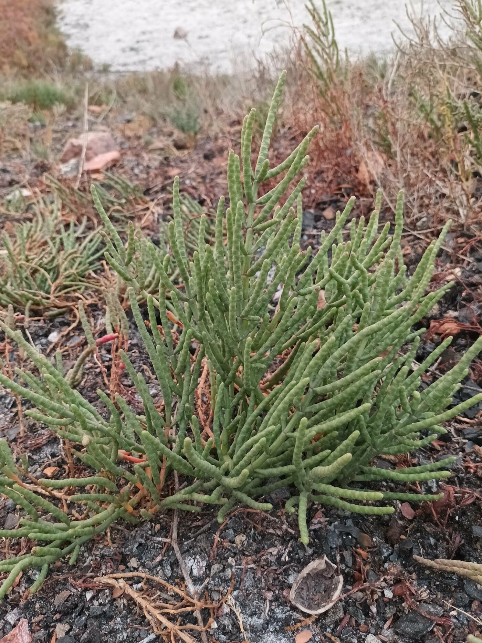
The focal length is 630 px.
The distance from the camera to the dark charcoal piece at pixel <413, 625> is 29.5 cm.
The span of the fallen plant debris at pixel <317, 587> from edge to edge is 2.2 cm.
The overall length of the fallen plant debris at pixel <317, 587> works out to 3.7 cm.
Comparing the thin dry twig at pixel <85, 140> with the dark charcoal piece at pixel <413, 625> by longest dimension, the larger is the thin dry twig.
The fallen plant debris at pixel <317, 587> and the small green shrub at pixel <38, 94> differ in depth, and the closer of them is the fallen plant debris.
